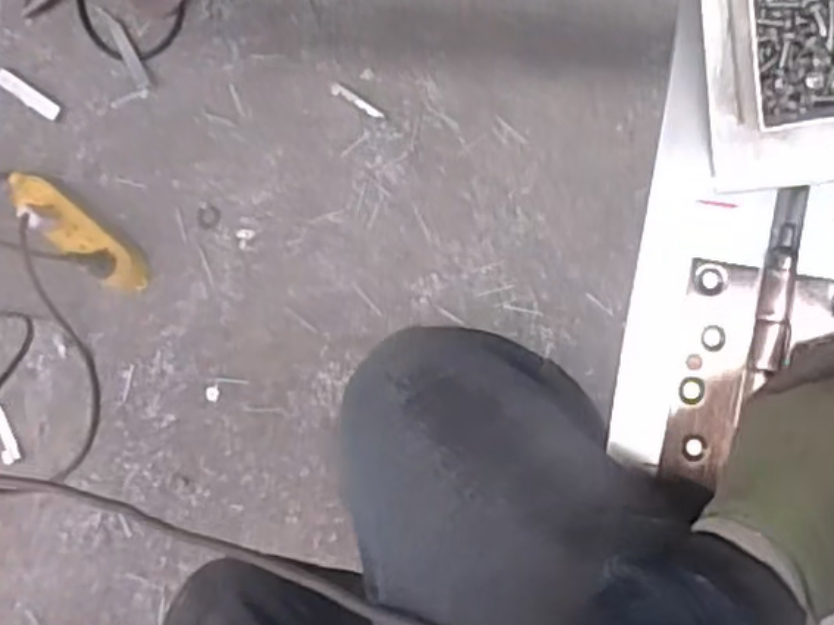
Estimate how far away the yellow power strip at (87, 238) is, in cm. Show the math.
Opposite edges: (6, 179), (144, 288)
Real size ≈ 22.0 cm
Size in pixels = √((144 − 6)² + (288 − 179)²) = 176 px
Focal length ≈ 920 px
Distance = focal length × real size ÷ size in pixels = 920 × 22.0 ÷ 176 = 115.0 cm
